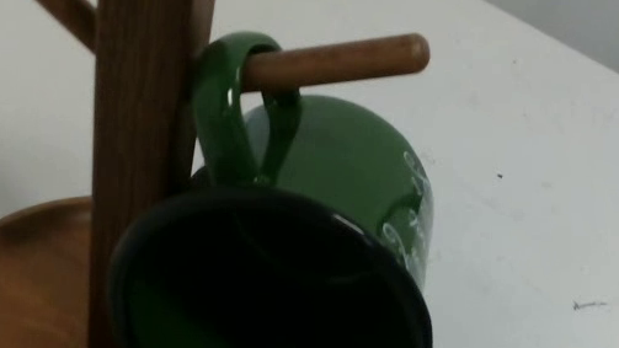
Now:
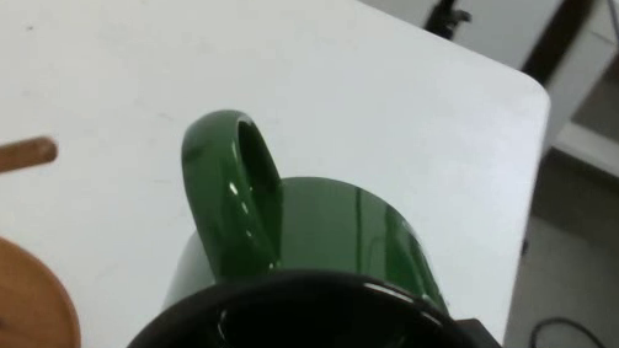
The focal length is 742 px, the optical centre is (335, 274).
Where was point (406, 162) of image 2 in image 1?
out of view
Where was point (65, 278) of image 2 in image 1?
hidden
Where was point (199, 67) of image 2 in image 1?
[464, 111]
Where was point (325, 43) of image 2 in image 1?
[602, 114]
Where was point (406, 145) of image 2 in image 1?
out of view
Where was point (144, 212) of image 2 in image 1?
hidden
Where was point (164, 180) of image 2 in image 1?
hidden
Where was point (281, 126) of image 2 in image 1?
[550, 185]
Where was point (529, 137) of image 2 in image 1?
out of view
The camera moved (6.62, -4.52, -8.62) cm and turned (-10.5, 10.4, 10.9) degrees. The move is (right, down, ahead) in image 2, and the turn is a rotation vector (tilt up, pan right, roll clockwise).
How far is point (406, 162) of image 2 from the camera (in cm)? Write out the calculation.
Same point in image 1: out of view, so can't triangulate
Depth by eye ≈ 54.4 cm
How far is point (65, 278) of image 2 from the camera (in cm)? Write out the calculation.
Same point in image 1: hidden, so can't triangulate
Depth by eye ≈ 41.3 cm
